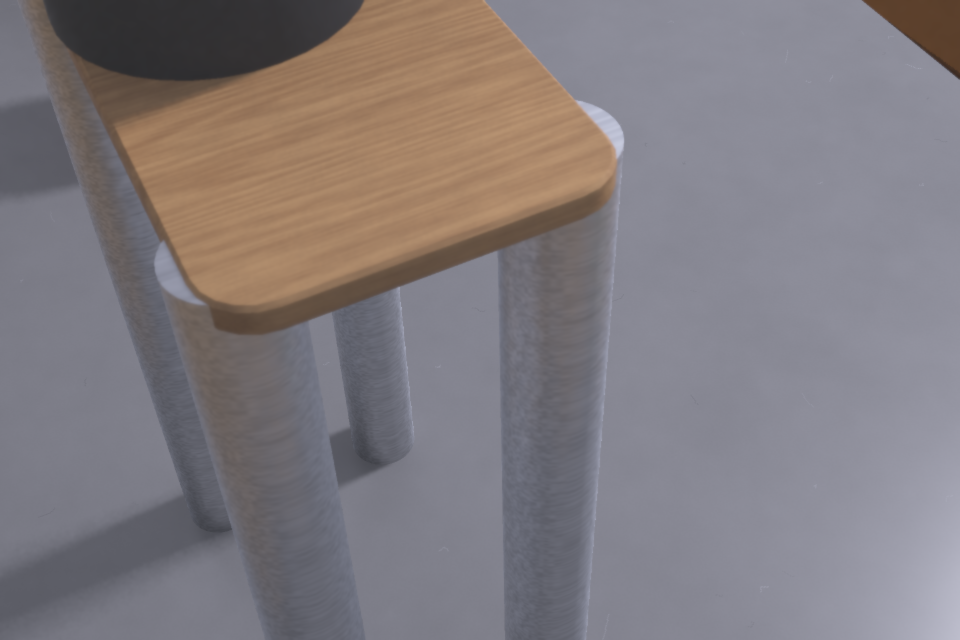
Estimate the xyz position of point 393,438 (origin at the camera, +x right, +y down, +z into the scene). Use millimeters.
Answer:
(-36, 49, 525)

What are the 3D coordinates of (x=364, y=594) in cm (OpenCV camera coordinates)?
(-4.5, 10.6, 49.4)

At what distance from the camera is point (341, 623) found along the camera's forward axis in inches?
12.83

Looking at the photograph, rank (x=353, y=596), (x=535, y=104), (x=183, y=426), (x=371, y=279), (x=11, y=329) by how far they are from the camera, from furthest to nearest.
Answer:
(x=11, y=329) > (x=183, y=426) > (x=353, y=596) > (x=535, y=104) > (x=371, y=279)

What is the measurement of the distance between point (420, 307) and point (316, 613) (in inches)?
11.50

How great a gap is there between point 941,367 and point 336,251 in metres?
0.400

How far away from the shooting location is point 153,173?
0.841 feet

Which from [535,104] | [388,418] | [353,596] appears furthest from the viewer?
[388,418]

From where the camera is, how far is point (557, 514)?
33.9 cm

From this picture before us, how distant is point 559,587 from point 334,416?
0.684 ft

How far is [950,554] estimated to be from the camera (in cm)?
50.0

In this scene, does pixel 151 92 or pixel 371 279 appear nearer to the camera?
pixel 371 279

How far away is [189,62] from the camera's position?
0.896ft

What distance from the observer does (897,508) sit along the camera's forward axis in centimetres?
51.5

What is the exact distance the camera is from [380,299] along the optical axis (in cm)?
46.5

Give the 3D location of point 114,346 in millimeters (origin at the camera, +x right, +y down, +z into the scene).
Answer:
(-167, 12, 584)

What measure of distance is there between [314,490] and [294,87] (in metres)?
0.088

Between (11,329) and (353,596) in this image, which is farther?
(11,329)

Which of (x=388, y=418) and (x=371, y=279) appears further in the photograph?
(x=388, y=418)

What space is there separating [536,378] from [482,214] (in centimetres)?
6.5

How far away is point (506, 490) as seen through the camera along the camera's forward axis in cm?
34.4

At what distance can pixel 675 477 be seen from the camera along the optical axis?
20.78 inches

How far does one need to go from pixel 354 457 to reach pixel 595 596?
11.9 cm
